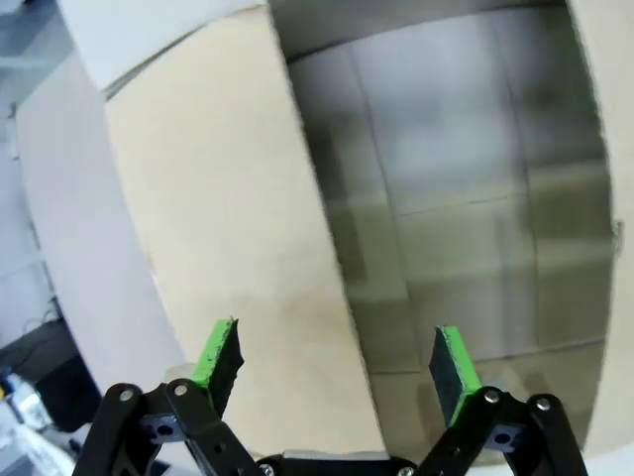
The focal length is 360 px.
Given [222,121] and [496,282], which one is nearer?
[222,121]

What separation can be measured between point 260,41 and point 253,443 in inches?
8.81

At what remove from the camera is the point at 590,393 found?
0.22 m

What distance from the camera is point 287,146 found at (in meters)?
0.13

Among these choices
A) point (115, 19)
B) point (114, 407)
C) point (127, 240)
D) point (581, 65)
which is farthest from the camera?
point (127, 240)

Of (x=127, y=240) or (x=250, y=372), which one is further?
(x=127, y=240)

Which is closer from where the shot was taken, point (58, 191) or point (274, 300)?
point (274, 300)

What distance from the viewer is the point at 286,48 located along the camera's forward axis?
8.62 inches

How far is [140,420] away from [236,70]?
0.13 meters

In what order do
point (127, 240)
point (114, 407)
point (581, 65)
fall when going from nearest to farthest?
point (114, 407)
point (581, 65)
point (127, 240)

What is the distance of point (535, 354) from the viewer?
227 mm

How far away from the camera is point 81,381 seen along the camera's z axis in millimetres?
1197

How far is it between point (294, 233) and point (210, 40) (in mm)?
87

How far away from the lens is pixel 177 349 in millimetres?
365

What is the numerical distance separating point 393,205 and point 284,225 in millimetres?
117

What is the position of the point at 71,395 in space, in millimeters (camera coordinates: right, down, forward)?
(-1003, 621, 1132)

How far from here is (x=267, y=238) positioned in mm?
145

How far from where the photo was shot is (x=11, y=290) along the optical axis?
2152 millimetres

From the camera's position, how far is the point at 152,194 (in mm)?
172

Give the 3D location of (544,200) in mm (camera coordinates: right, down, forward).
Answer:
(147, -27, 199)

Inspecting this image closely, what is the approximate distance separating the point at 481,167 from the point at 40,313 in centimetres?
286.6

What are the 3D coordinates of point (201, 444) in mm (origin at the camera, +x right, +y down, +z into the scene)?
(-28, 48, 74)

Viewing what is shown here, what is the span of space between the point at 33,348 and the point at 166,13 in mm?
1865
